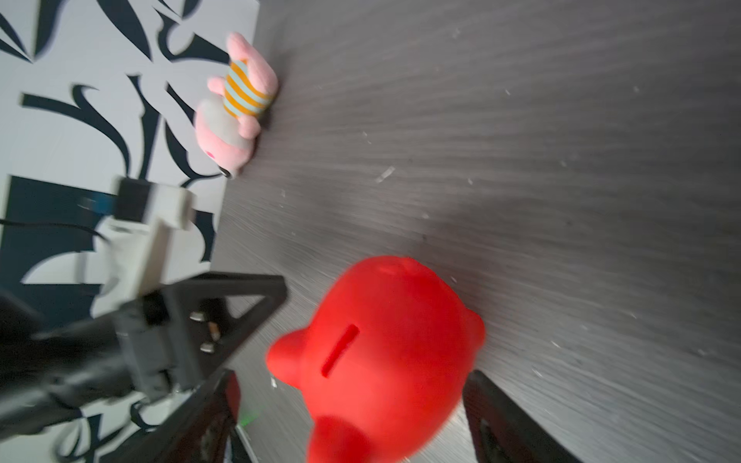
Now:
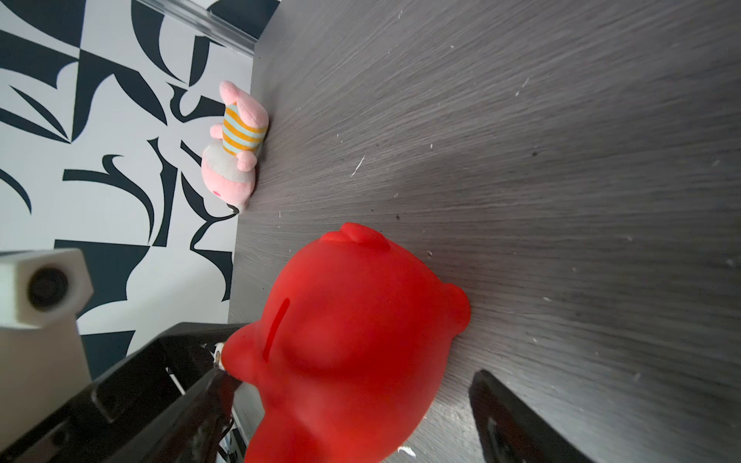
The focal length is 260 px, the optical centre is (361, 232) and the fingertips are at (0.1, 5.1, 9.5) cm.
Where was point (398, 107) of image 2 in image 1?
[439, 130]
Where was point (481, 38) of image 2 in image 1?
[538, 96]
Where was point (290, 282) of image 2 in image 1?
[351, 307]
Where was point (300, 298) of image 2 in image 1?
[366, 327]
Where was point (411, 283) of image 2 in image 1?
[454, 318]
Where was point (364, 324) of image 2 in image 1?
[421, 355]
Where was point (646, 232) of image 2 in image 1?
[646, 314]
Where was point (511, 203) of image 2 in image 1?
[539, 258]
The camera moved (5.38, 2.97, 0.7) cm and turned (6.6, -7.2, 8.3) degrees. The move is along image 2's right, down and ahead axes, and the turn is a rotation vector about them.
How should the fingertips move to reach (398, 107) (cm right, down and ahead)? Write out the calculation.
In image 1: (439, 130)
Lens distortion: small
Corrected for the turn = (439, 130) rotated by (-6.6, 7.2, -8.3) degrees = (458, 147)
Parallax in x = 458 − 398 = 60 px
Pixels from centre = 458 − 361 = 97 px
Depth = (focal length × move right − pixels from centre × move ahead) / parallax = (260 × 5.38 − 97 × 0.7) / 60 = (1398.8 − 67.9) / 60 = 1330.9 / 60 = 22.2 cm
Right of the camera ≈ 3.1 cm
Down from the camera ≈ -10.0 cm
Offset = (right, down, depth) − fingertips = (3.1, -10.0, 22.2) − (0.1, 5.1, 9.5) = (3.0, -15.1, 12.7) cm
Would closing now pinch that exact spot? no
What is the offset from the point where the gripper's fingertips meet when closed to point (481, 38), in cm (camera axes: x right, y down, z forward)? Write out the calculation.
In image 1: (538, 96)
Lens distortion: small
Corrected for the turn = (538, 96) rotated by (-6.6, 7.2, -8.3) degrees = (556, 95)
Parallax in x = 556 − 481 = 75 px
Pixels from centre = 556 − 361 = 195 px
Depth = (focal length × move right − pixels from centre × move ahead) / parallax = (260 × 5.38 − 195 × 0.7) / 75 = (1398.8 − 136.5) / 75 = 1262.3 / 75 = 16.8 cm
Right of the camera ≈ 7.8 cm
Down from the camera ≈ -11.7 cm
Offset = (right, down, depth) − fingertips = (7.8, -11.7, 16.8) − (0.1, 5.1, 9.5) = (7.7, -16.8, 7.3) cm
Would closing now pinch that exact spot? no
